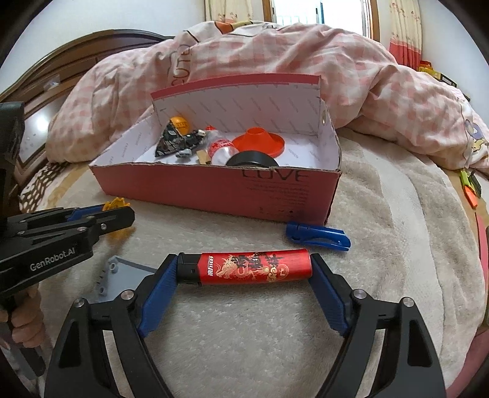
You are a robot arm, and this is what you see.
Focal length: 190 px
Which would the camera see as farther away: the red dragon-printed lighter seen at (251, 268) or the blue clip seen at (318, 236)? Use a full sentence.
Comparing the red dragon-printed lighter seen at (251, 268) with the blue clip seen at (318, 236), the object at greater depth is the blue clip.

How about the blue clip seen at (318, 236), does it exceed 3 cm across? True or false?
false

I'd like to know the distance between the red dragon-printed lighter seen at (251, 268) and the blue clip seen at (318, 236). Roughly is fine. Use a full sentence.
As the crow flies, the red dragon-printed lighter seen at (251, 268) to the blue clip seen at (318, 236) is 6 cm.

